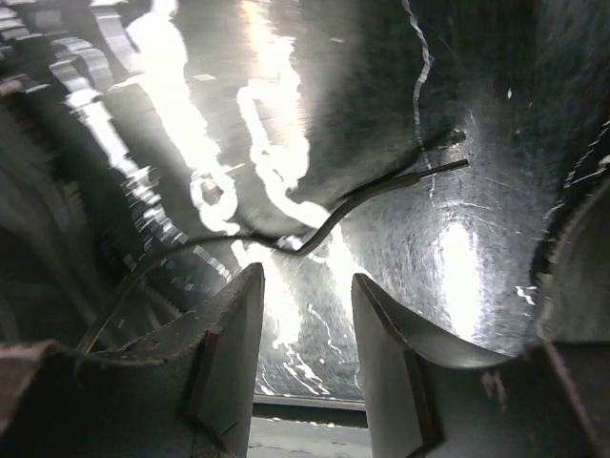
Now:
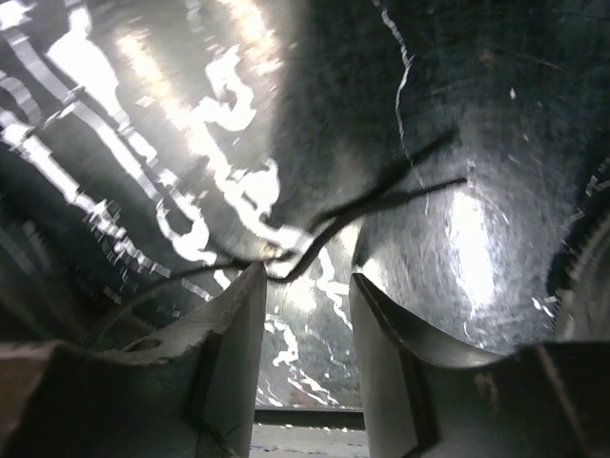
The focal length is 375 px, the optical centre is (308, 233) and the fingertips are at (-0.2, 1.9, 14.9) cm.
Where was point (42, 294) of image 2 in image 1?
[72, 252]
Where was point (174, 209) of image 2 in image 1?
[209, 179]
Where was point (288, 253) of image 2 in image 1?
[304, 227]
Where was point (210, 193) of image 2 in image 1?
[245, 165]
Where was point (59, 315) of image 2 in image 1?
[84, 275]
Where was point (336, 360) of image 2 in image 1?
[334, 344]
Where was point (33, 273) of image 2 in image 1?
[67, 231]
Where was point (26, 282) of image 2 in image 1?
[60, 239]
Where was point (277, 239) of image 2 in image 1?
[297, 214]
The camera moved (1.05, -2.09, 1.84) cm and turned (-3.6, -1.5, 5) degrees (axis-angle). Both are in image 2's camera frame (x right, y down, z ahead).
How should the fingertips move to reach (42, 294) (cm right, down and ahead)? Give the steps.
Same point in image 1: (72, 252)
Lens distortion: small
Without the rotation = (72, 252) rotated by (3.6, 1.5, -5) degrees = (88, 248)
Disparity in x = 88 - 42 = 46 px
Pixels from centre = 88 - 308 = -220 px
Depth = (focal length × move right - pixels from centre × move ahead) / disparity = (375 × 1.05 - (-220) × 1.84) / 46 = (393.75 - (-404.8)) / 46 = 798.55 / 46 = 17.4 cm
Right of the camera ≈ -12.6 cm
Down from the camera ≈ 2.9 cm
From the fingertips = (right, down, depth) - fingertips = (-12.6, 2.9, 17.4) - (-0.2, 1.9, 14.9) = (-12.4, 1.0, 2.5) cm
If I closed now, would that point be between the fingertips? no
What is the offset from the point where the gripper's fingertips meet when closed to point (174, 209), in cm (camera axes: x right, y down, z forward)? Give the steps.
Same point in image 1: (209, 179)
Lens distortion: small
Without the rotation = (209, 179) rotated by (3.6, 1.5, -5) degrees = (213, 164)
Disparity in y = 164 - 209 = -45 px
Pixels from centre = 164 - 233 = -69 px
Depth = (focal length × move down - pixels from centre × move ahead) / disparity = (375 × (-2.09) - (-69) × 1.84) / (-45) = (-783.75 - (-126.96)) / (-45) = -656.79 / (-45) = 14.6 cm
Right of the camera = (x - centre x) × depth / focal length = (174 - 308) × 14.6 / 375 = -5.2 cm
Down from the camera = (y - centre y) × depth / focal length = (209 - 233) × 14.6 / 375 = -0.9 cm
From the fingertips = (right, down, depth) - fingertips = (-5.2, -0.9, 14.6) - (-0.2, 1.9, 14.9) = (-5.0, -2.8, -0.3) cm
If I closed now, would that point be between the fingertips? no
